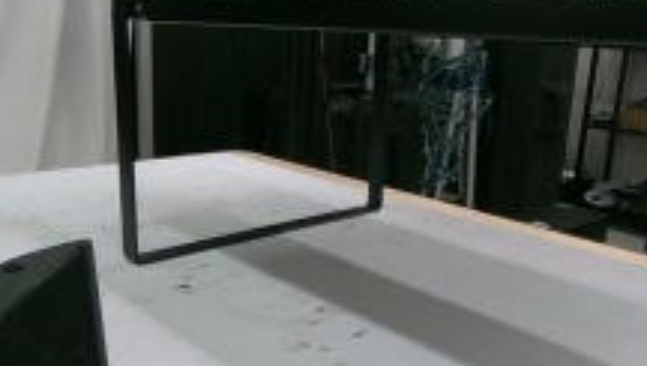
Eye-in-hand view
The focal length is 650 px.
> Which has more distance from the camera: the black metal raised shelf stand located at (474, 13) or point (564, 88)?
point (564, 88)
